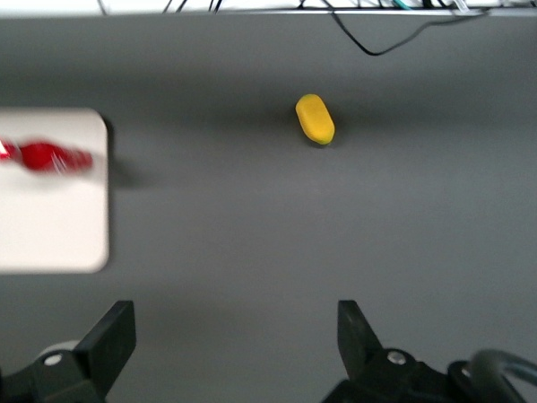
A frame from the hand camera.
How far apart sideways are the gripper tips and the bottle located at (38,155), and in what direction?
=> 0.279 m left
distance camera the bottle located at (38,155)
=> approximately 0.455 m
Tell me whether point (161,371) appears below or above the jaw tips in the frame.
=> below
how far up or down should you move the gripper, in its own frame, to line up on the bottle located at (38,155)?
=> 0.057 m up
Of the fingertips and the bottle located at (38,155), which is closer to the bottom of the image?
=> the fingertips
